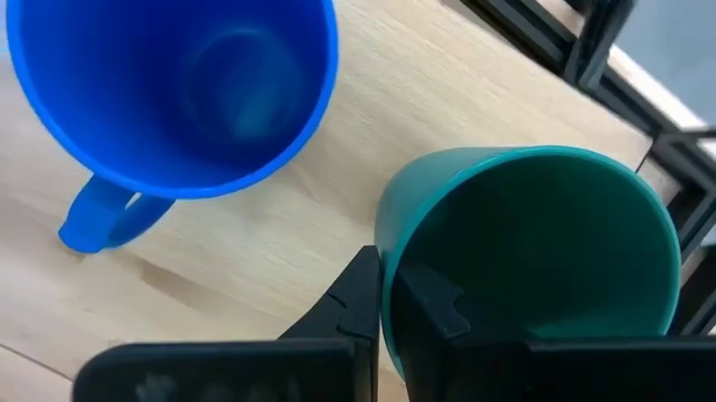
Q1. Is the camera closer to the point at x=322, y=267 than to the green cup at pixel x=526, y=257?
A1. nope

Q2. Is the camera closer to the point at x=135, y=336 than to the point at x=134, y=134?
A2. nope

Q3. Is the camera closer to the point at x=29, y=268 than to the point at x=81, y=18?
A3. nope

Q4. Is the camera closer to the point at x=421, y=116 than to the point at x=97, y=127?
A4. nope

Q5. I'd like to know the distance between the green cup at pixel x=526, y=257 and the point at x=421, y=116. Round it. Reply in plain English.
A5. approx 0.09 metres

